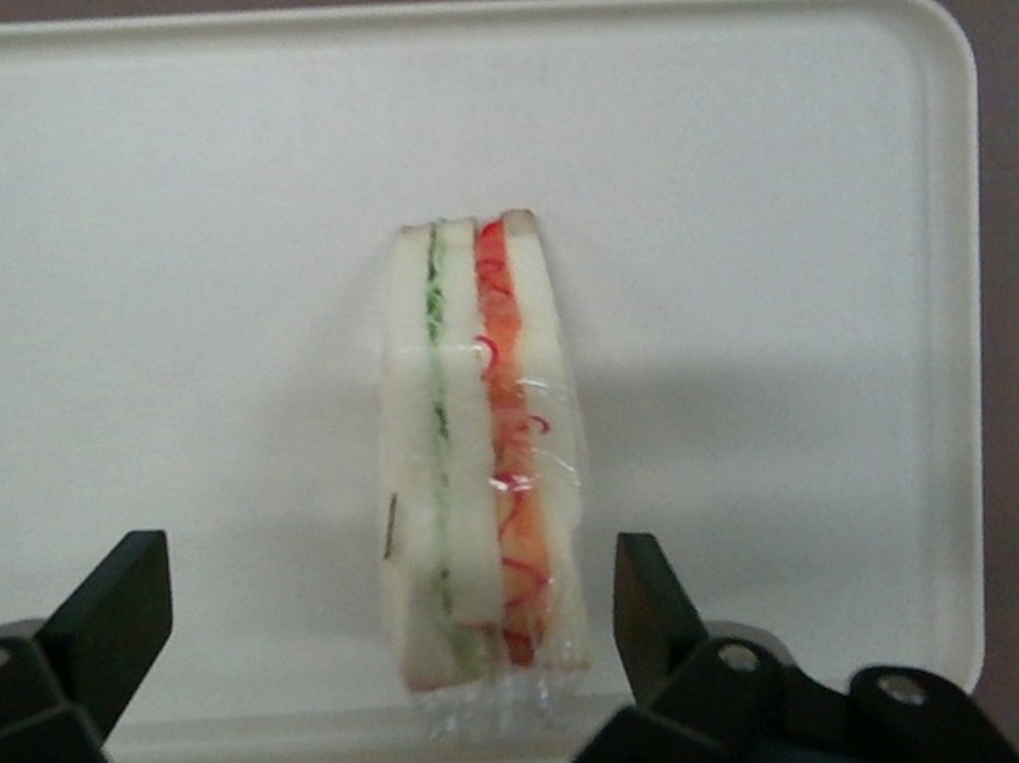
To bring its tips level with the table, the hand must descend 4.4in.
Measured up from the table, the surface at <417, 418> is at 2.6in.
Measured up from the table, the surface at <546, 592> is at 3.7in.
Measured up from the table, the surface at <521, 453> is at 2.9in.
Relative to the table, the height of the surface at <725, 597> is 0.0in.
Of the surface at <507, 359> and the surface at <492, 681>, the surface at <492, 681> is higher.
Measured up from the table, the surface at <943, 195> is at 0.0in.
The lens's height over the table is 10.8in.
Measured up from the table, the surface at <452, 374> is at 2.4in.
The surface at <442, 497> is 3.2in above the table.
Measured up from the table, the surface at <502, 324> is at 1.9in.
